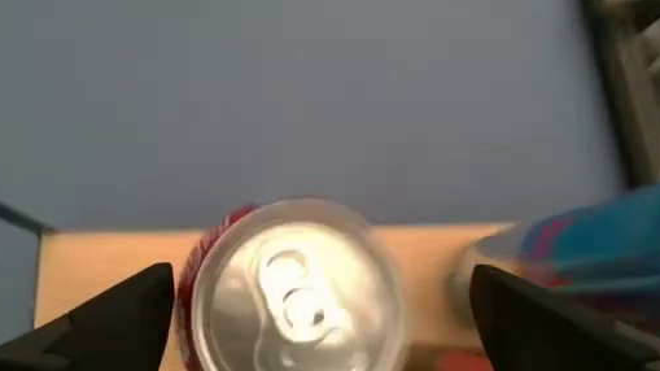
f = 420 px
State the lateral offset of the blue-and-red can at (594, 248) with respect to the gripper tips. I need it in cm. 9.3 cm right.
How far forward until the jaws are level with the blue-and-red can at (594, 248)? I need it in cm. 3.2 cm or so.
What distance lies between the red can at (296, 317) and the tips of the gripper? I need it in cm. The red can at (296, 317) is 1.4 cm away.
